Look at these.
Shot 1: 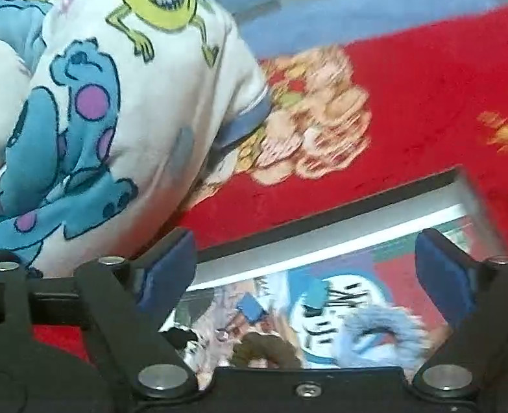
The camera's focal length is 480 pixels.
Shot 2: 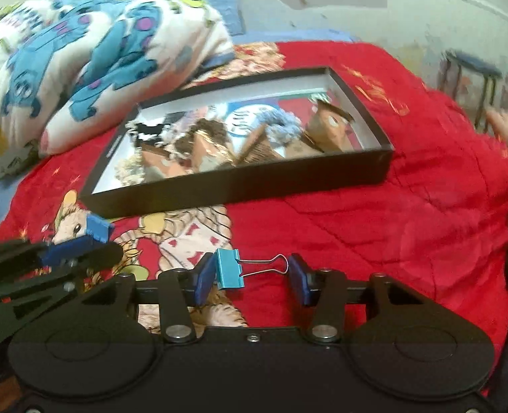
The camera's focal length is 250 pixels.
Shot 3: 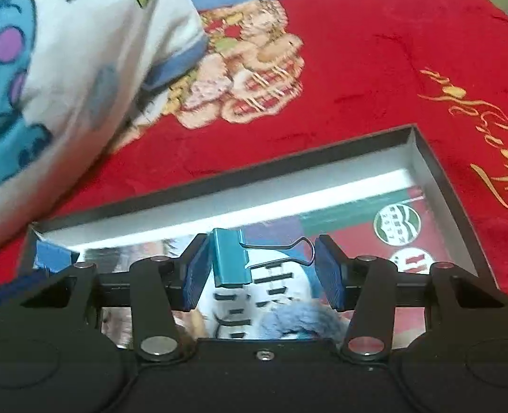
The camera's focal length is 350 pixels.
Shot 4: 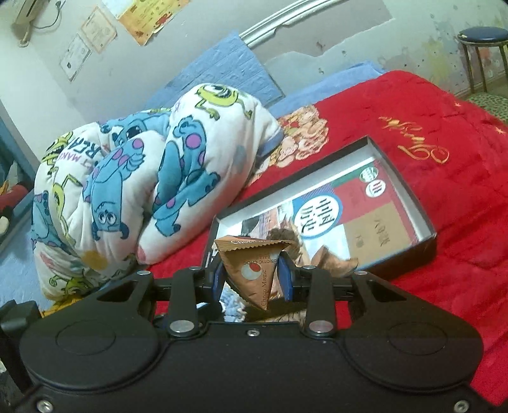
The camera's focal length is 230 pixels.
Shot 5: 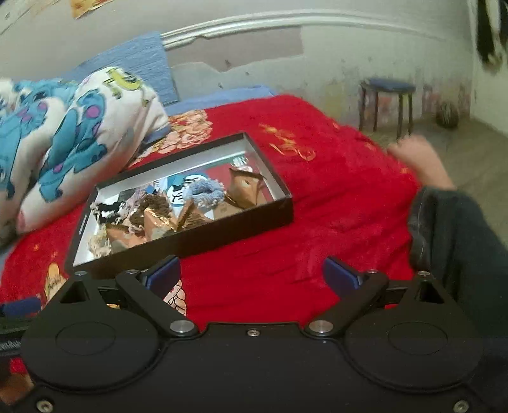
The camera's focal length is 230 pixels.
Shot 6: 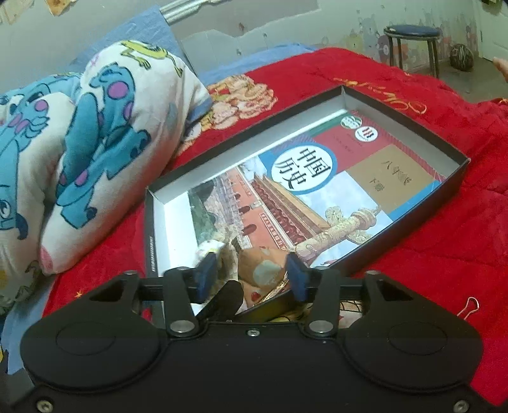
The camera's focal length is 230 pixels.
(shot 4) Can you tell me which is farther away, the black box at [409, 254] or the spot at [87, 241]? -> spot at [87, 241]
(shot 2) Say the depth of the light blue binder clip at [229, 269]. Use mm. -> 136
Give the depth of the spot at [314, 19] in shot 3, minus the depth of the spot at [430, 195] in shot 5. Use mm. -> 182
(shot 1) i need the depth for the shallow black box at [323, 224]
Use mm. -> 397
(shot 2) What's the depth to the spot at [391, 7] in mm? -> 753
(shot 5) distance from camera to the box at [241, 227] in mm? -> 268
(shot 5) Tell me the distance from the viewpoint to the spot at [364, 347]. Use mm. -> 45
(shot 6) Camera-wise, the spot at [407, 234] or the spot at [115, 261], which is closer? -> spot at [407, 234]
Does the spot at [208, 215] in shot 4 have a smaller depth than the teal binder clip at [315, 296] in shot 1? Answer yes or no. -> No
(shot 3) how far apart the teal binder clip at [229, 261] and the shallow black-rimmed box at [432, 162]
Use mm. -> 138
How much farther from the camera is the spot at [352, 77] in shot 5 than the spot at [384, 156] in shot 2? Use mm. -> 1042
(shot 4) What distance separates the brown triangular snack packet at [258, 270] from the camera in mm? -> 127
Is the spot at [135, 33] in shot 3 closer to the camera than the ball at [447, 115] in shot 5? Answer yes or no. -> Yes
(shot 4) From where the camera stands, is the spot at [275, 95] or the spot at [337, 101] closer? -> spot at [337, 101]
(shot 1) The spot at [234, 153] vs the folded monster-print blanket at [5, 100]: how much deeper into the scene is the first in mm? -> 103
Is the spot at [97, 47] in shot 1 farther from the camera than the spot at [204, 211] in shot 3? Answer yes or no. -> Yes
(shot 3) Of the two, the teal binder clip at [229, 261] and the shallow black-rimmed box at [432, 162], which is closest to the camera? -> teal binder clip
